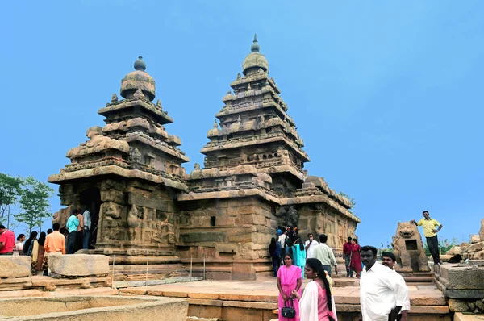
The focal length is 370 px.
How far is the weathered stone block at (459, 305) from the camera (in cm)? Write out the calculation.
Edge pixels: (447, 305), (468, 306)
Actual span ≈ 30.3 cm
Span in the image = √((468 - 447)² + (306 - 305)²) = 21 px
Distance = focal length · actual span / span in the image = 370 · 30.3 / 21 = 533.9 cm
